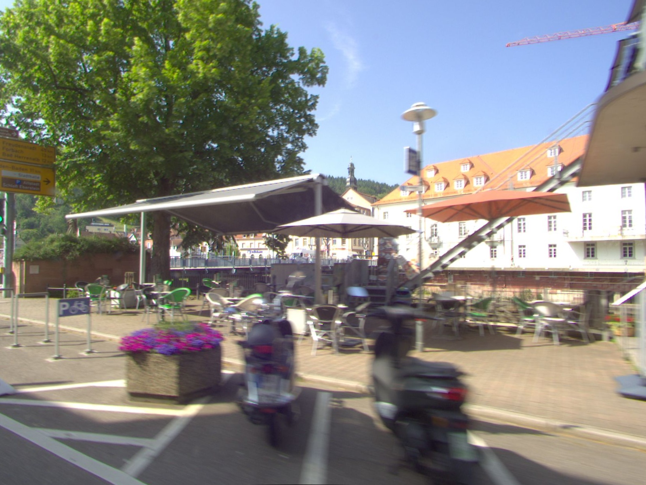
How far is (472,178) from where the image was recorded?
2502 inches

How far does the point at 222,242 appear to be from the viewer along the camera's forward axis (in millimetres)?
18066

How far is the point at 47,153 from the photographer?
1489 cm

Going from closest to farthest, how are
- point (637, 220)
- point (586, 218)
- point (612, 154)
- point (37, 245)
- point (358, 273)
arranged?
point (612, 154) → point (358, 273) → point (37, 245) → point (637, 220) → point (586, 218)

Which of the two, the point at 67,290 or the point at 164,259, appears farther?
the point at 164,259

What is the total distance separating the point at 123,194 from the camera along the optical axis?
1750cm

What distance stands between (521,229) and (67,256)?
55.7 m

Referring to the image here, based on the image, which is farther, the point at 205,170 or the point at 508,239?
the point at 508,239

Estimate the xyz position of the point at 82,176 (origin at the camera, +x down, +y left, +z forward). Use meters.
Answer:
(-2.49, 9.47, 15.13)

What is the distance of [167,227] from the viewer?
52.1 feet

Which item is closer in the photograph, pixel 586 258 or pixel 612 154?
pixel 612 154

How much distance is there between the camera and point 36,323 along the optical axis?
28.4 ft

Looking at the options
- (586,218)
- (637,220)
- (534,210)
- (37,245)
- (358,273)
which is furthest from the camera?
(586,218)

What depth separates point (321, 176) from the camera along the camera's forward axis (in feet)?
31.3

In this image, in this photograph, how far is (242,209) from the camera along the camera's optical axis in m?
12.2

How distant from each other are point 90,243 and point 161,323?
9.28 meters

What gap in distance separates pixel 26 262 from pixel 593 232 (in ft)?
187

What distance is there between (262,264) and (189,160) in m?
26.8

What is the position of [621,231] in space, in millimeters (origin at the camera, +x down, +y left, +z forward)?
(-1207, -34566, 48378)

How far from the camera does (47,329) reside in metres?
6.81

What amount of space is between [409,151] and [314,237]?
321 cm

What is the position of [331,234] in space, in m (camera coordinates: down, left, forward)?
(-0.17, -0.18, 9.09)

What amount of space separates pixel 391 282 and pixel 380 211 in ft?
199
